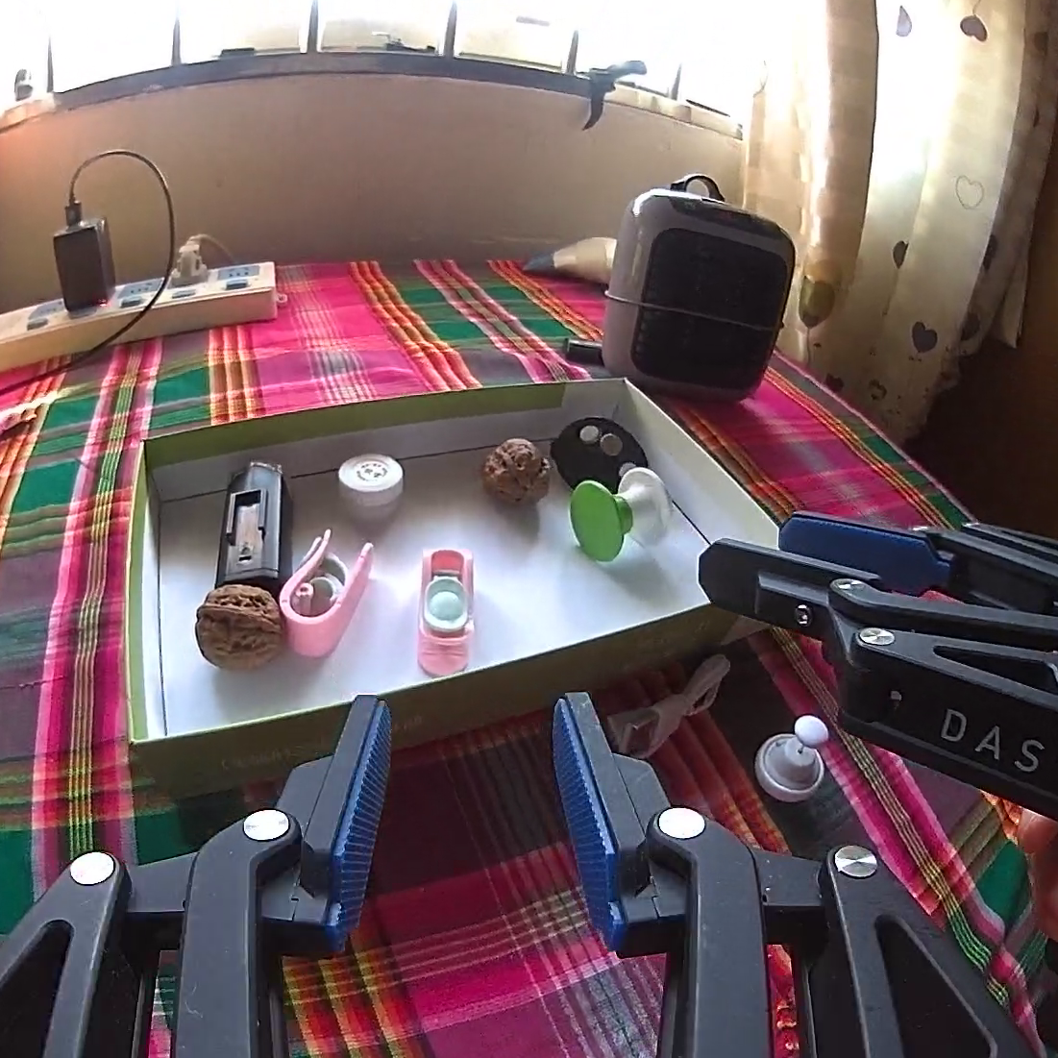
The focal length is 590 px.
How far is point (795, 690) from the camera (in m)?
0.206
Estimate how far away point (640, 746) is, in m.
0.174
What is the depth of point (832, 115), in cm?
34.2
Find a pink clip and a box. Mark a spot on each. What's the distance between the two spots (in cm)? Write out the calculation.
Pink clip: pixel (322, 594), depth ≈ 20.3 cm
Box: pixel (562, 620), depth ≈ 21.8 cm
Offset in the image plane ≈ 8.7 cm
Depth offset = 21.8 - 20.3 = 1.5 cm
Distance = √(offset in the image plane² + depth offset²) = √(8.7² + 1.5²) = 8.8 cm
